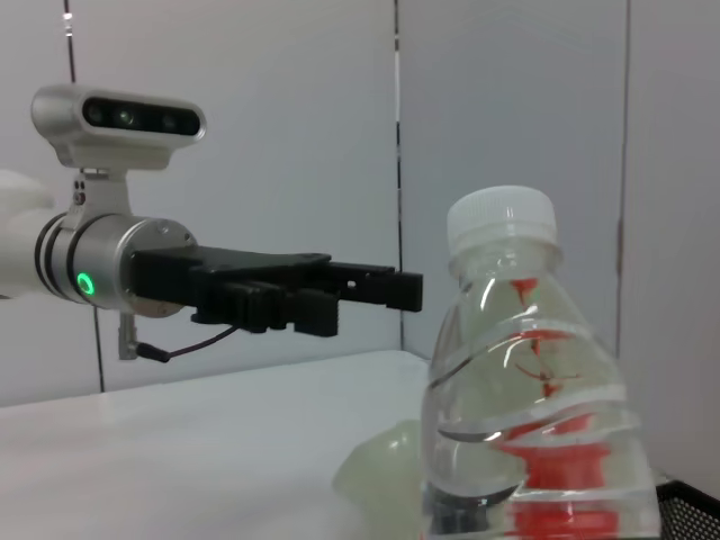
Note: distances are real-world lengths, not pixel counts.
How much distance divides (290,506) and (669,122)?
0.420 meters

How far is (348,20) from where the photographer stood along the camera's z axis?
2.876 feet

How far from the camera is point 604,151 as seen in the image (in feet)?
1.964

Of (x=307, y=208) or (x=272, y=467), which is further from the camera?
(x=307, y=208)

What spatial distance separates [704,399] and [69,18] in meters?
0.728

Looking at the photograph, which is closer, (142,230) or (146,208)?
(142,230)

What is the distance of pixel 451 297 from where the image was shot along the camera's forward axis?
85.0cm

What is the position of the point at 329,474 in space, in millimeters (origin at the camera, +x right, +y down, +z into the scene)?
(-33, 174, 587)

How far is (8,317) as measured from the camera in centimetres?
76.3

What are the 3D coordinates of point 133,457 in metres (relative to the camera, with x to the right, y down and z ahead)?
(-0.214, 0.169, 0.626)

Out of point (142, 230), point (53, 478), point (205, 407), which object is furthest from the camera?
point (205, 407)

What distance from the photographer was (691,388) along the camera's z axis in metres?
0.543

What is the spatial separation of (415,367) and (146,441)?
1.190 feet

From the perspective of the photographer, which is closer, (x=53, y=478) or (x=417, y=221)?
(x=53, y=478)

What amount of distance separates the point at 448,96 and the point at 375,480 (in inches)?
19.28

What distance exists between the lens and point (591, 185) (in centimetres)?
61.6

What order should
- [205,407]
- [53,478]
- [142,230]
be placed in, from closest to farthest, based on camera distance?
1. [142,230]
2. [53,478]
3. [205,407]

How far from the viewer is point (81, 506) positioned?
0.535 metres

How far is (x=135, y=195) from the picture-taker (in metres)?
0.801

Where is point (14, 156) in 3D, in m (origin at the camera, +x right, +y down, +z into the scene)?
(-0.380, -0.124, 0.740)

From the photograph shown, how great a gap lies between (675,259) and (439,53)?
40.6cm

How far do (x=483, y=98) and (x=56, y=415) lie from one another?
57.3 centimetres

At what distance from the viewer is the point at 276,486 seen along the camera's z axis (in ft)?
1.855
